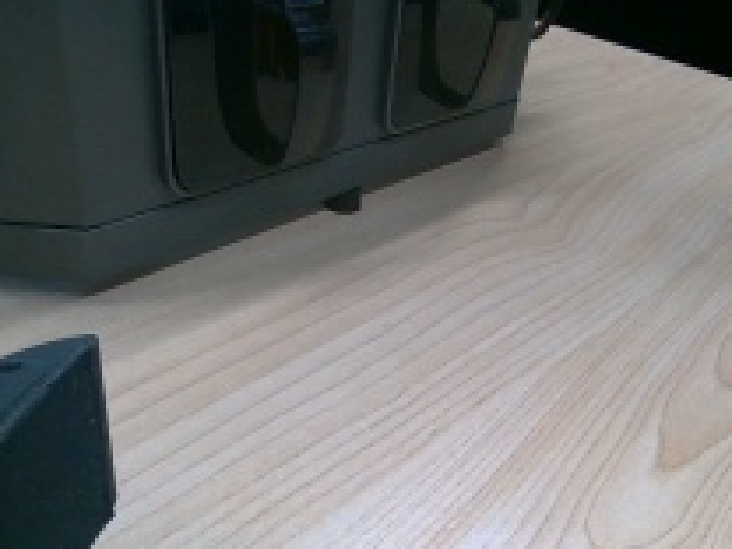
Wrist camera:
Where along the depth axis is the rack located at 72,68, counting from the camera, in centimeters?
23cm.
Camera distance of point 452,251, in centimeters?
33cm.
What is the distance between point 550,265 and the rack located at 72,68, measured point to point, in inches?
8in.
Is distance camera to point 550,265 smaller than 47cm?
Yes.
